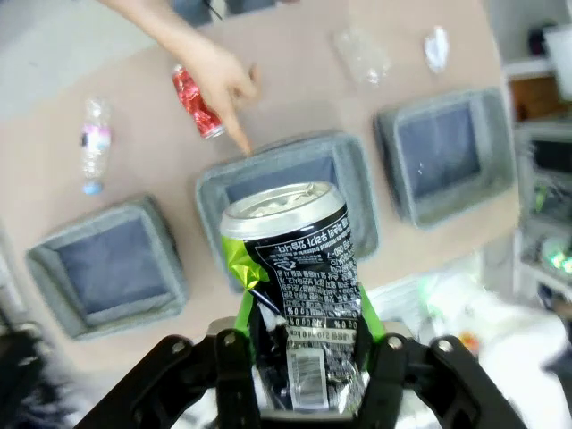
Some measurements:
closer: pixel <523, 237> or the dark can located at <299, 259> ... dark can located at <299, 259>
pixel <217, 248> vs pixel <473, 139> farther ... pixel <473, 139>
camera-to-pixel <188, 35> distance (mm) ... 325
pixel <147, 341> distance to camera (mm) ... 627
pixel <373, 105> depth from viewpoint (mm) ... 585
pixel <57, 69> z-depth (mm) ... 1150
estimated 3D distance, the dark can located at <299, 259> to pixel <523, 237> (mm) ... 2316
